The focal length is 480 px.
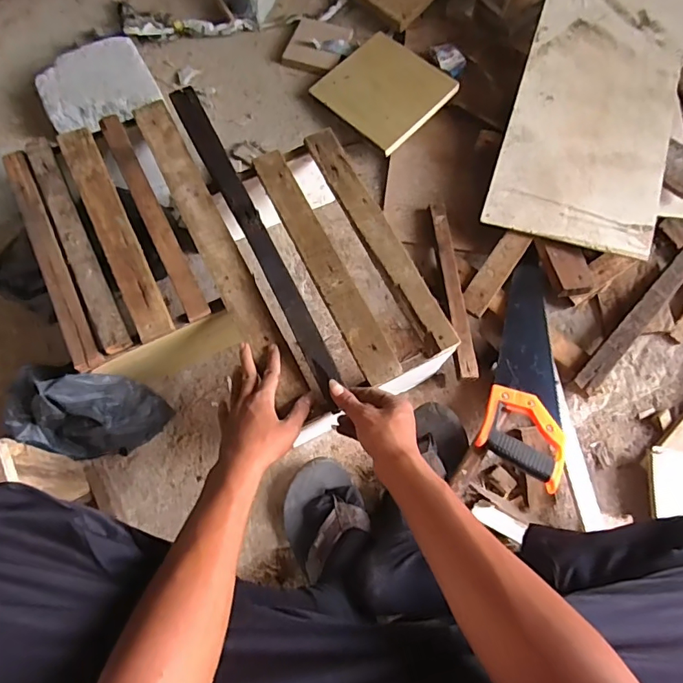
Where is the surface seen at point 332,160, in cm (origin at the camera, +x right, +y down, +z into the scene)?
(-1.3, -26.4, 69.9)

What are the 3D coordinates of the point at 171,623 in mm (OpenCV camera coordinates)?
(-119, 197, 334)

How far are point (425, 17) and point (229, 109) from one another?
0.461 meters

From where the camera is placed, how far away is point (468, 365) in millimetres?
736

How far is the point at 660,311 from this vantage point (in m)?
0.807

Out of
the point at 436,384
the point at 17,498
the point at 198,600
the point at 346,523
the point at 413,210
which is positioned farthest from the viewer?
the point at 413,210

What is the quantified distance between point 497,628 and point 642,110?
869mm

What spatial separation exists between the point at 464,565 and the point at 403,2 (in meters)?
1.096

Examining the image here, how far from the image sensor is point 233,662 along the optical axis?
1.266 feet

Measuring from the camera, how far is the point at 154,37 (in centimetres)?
98.8

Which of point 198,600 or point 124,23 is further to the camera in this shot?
point 124,23

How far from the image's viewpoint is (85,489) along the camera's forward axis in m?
0.655

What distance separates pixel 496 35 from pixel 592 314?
629 millimetres

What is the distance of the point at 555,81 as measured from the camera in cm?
85.6

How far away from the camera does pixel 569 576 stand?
20.60 inches

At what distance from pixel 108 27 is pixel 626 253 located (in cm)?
112.9

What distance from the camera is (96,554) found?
39.8 centimetres

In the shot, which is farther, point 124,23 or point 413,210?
point 124,23

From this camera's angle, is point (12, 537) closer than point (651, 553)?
Yes

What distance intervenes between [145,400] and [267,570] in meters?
0.305

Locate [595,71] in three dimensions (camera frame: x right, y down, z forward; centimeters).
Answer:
(45.3, -48.2, 85.5)

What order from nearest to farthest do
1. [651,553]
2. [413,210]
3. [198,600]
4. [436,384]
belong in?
1. [198,600]
2. [651,553]
3. [436,384]
4. [413,210]

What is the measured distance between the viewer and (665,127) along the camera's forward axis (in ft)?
2.673
